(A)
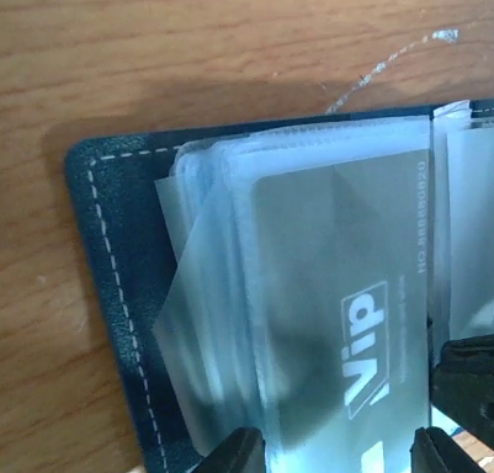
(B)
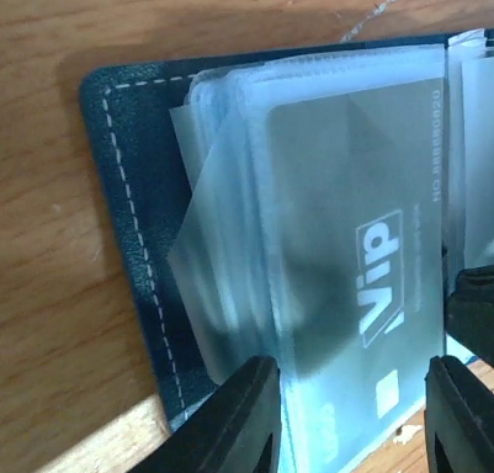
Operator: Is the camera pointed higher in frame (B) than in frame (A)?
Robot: no
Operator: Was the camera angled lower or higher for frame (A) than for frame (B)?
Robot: higher
